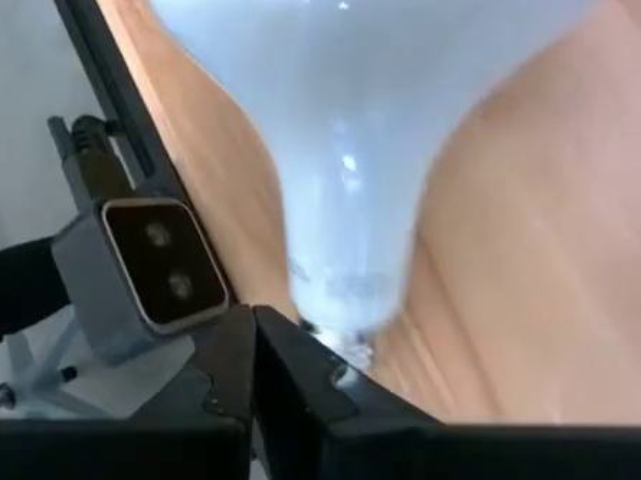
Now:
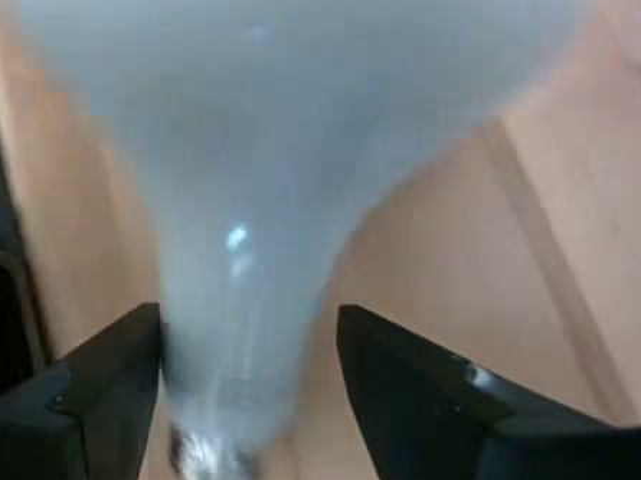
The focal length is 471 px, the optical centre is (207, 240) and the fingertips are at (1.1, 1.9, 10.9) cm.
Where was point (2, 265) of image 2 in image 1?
[181, 205]
